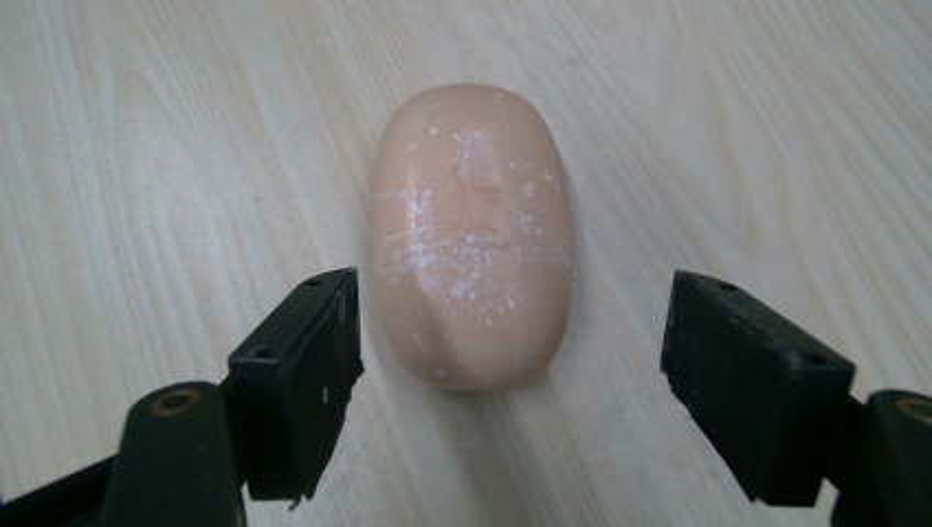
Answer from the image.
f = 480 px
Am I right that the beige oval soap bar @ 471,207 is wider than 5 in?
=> no
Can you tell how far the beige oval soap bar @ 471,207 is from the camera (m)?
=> 0.130 m
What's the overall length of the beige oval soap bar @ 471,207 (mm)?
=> 89 mm
